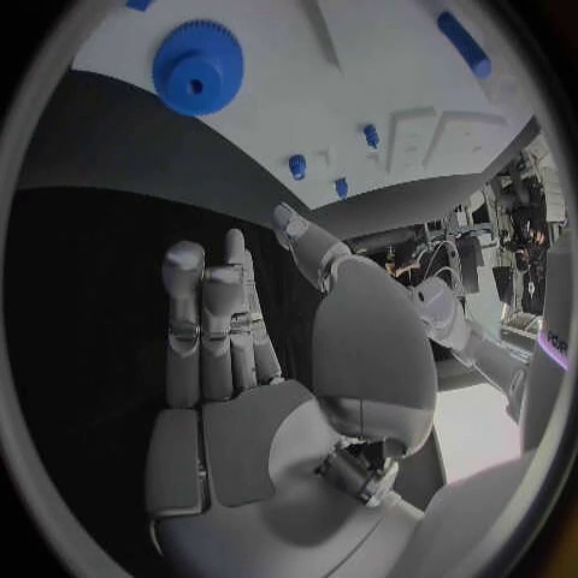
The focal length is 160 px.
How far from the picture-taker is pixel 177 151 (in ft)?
0.417

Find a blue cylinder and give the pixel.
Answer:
(463, 45)

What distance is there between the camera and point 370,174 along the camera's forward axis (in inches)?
8.63

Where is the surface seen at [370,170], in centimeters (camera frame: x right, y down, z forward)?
(13.5, -14.8, 20.9)

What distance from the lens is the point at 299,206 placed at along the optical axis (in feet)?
1.100

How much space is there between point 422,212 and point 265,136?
56.5 cm

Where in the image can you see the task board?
(363, 74)

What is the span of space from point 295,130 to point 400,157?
0.153 metres

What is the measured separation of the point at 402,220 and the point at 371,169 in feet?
1.443

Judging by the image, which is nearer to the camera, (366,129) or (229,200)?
(366,129)

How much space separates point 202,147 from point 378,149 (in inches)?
8.48

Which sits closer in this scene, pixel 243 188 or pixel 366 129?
pixel 366 129

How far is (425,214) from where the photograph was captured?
43.0cm

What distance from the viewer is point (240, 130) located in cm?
12.6

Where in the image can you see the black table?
(98, 240)

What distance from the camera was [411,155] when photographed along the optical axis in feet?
0.511

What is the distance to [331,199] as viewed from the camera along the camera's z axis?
30.4cm

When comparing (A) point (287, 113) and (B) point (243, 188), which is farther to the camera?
(B) point (243, 188)

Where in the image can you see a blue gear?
(198,69)

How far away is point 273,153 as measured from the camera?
6.57 inches

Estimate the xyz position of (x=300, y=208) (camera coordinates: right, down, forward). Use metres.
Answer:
(0.036, -0.143, 0.348)
